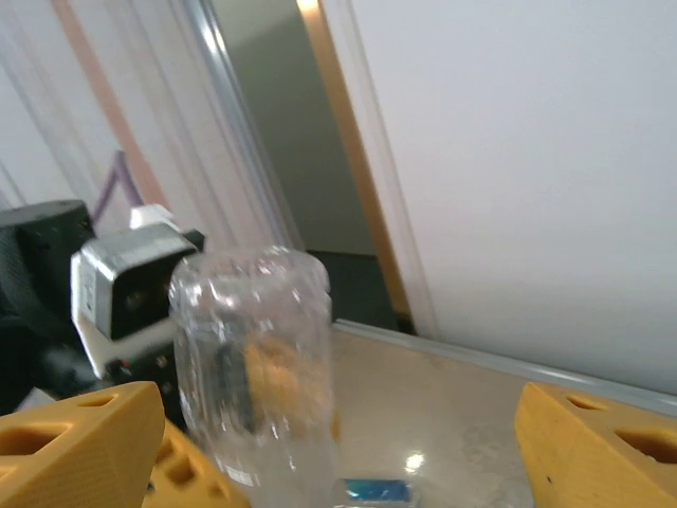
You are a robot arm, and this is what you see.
Question: Along the viewing direction, how far away is the spot at <650, 429> in mm? Format: JSON
Answer: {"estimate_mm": 71}

Question: For this image, determine the depth of the spot at <274, 234>. Measure in mm. Format: JSON
Answer: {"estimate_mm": 991}

Question: Please report the distance between the lens and the spot at <331, 211>. Measure in mm. Format: JSON
Answer: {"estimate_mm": 3151}

Question: The spot at <582, 268> is how far from the camera in mm? Format: JSON
Answer: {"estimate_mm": 654}

Question: I'd like the distance from the camera to the spot at <315, 162>. Measure in mm. Format: JSON
Answer: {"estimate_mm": 2994}

